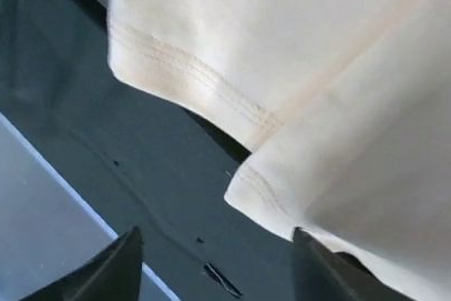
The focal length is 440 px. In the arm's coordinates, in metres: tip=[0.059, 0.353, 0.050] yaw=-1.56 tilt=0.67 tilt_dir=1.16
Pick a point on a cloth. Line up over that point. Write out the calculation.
Cloth: at (387, 56)
Spot straight below the gripper: (255, 203)
Offset right in the picture ≈ 0.034 m
Offset up in the picture ≈ 0.062 m
Picture right, in the arm's axes = (cos(yaw), sin(yaw)) = (cos(-1.56), sin(-1.56)) = (0.011, -1.000)
Picture up, in the arm's axes = (-sin(yaw), cos(yaw)) = (1.000, 0.011)
Move = offset right * picture right + offset up * picture up = 0.034 * (0.011, -1.000) + 0.062 * (1.000, 0.011) = (0.062, -0.033) m
New position = tip + move = (0.059, 0.353) + (0.062, -0.033) = (0.121, 0.320) m
Distance to move = sqrt(0.062^2 + (-0.033)^2) = 0.070 m
Already lined up (within 0.02 m)? 0.070 >= 0.02, so no
